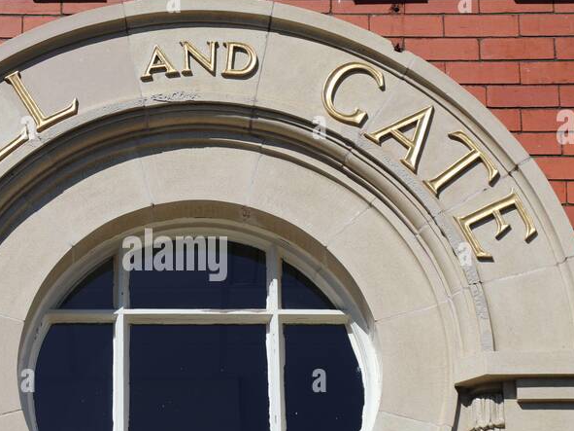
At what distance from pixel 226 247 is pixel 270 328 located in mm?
699

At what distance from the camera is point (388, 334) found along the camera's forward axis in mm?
12200

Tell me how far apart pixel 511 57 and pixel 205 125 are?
7.43 feet

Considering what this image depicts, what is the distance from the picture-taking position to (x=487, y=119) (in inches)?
495

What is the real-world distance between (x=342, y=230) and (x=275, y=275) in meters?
0.63

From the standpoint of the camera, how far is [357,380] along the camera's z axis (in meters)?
12.5

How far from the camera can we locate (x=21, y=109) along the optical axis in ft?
40.8

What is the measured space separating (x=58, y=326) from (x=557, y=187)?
144 inches

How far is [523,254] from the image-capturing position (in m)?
12.3

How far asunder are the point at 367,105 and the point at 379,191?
642 millimetres

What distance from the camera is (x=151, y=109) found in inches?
491

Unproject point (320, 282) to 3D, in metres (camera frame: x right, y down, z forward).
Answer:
(0.24, 0.48, 12.71)

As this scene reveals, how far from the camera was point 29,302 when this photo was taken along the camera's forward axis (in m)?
12.1

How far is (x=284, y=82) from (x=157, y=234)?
1420 millimetres

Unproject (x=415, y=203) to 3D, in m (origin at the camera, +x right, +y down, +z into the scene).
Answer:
(0.89, -0.08, 12.38)

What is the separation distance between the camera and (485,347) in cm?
1194

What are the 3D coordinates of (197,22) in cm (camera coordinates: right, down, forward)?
(-65, -139, 1278)

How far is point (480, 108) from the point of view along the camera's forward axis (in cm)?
1260
